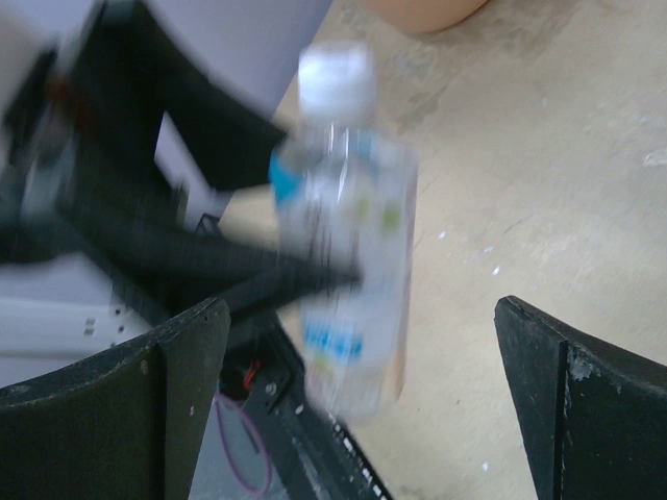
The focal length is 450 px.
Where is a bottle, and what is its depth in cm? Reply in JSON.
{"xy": [343, 171], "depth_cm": 17.4}
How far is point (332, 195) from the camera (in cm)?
17.6
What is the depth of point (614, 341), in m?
0.325
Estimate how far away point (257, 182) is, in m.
0.239
